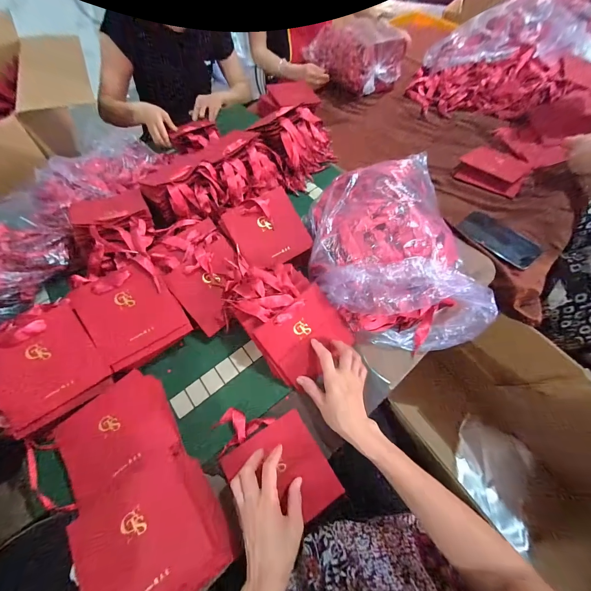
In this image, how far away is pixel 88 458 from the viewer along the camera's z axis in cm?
39.3

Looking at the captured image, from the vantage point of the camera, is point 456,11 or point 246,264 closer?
point 246,264

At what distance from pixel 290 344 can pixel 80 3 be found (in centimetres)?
231.8

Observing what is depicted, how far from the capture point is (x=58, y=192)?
60.1 centimetres

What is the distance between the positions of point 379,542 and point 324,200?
1.975ft

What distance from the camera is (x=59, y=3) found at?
144.7 centimetres

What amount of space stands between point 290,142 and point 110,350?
583mm

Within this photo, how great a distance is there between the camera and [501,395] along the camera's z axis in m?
0.803

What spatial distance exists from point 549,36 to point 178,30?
118.5 centimetres

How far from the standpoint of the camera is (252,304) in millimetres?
469

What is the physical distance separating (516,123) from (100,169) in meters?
1.128

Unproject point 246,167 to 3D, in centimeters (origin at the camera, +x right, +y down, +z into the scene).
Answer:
(-11.4, -29.4, 63.4)

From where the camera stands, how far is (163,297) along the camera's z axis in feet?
1.607

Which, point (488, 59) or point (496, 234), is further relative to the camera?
point (488, 59)

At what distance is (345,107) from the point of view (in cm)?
98.8

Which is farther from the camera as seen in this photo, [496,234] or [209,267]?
[496,234]

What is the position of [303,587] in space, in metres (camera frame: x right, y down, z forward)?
(0.013, 0.440, 0.415)

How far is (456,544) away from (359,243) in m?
0.432

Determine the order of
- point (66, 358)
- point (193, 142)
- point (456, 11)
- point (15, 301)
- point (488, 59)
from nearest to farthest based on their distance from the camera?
point (66, 358) < point (15, 301) < point (193, 142) < point (488, 59) < point (456, 11)

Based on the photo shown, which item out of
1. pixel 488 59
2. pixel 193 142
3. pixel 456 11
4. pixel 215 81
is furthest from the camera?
pixel 456 11

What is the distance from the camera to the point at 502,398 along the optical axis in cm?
80.2

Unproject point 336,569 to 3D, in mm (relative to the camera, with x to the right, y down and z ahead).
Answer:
(63, 419, 422)

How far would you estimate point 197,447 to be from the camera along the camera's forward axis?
447 mm
